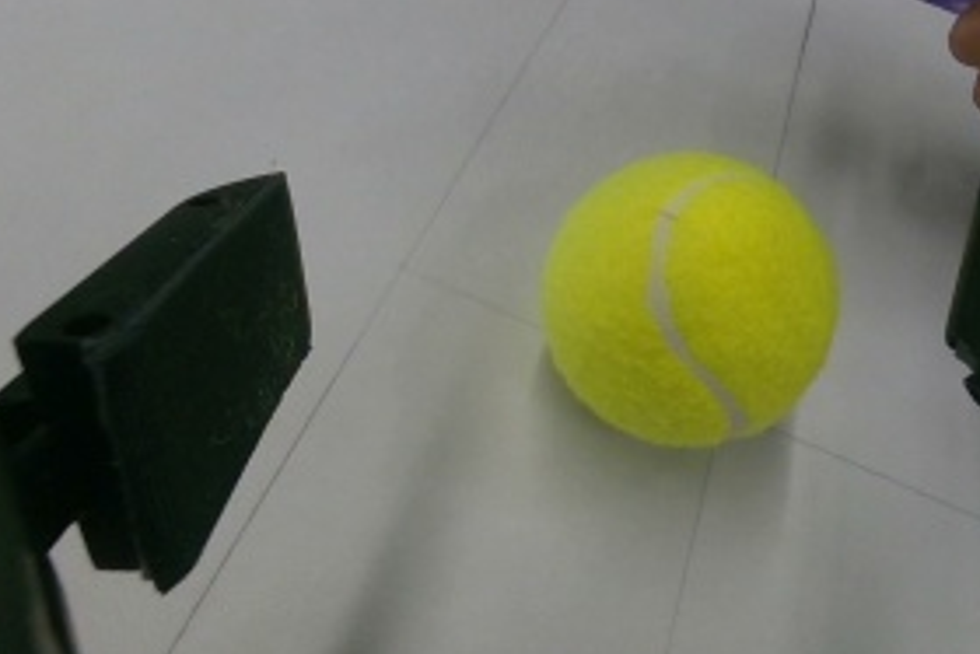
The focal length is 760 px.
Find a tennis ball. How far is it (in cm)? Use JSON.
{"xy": [691, 281], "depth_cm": 14.4}
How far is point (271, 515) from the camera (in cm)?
15.7
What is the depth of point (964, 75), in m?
0.330
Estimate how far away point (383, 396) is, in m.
0.179
